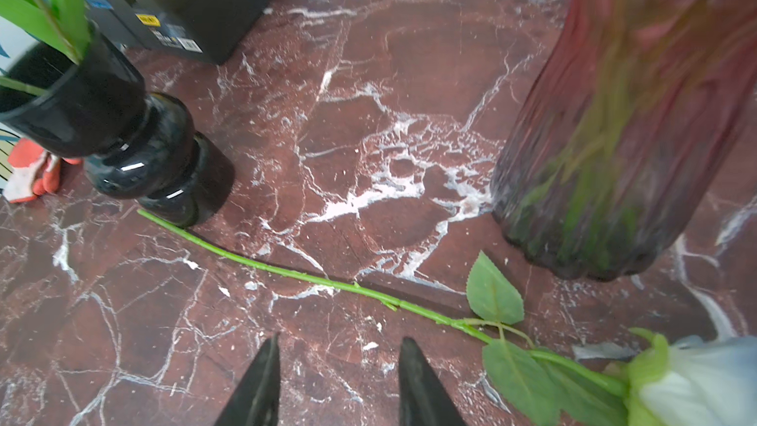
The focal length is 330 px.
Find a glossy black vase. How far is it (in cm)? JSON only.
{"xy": [95, 118], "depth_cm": 25.0}
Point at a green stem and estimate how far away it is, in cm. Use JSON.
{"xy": [391, 301], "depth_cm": 25.7}
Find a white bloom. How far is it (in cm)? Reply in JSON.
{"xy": [713, 389], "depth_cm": 14.0}
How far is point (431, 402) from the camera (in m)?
0.070
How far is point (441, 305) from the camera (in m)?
0.246
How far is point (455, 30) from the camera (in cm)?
38.0
